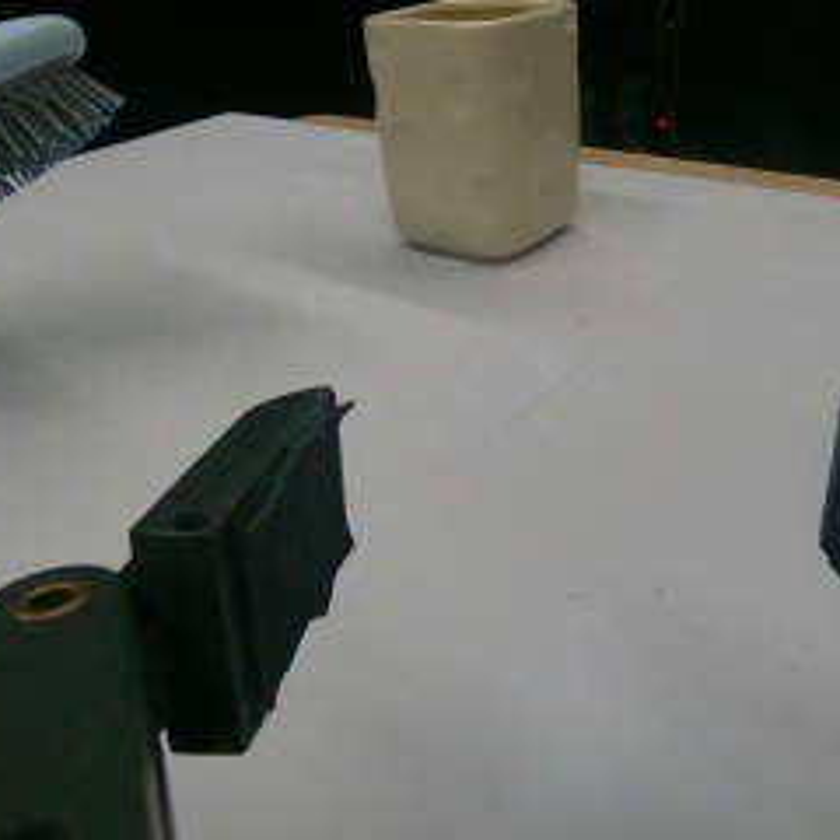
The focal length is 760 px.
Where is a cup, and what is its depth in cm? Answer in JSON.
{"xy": [470, 61], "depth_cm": 31.6}
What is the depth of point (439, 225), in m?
0.370
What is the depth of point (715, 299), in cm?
33.0
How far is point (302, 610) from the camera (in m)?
0.084
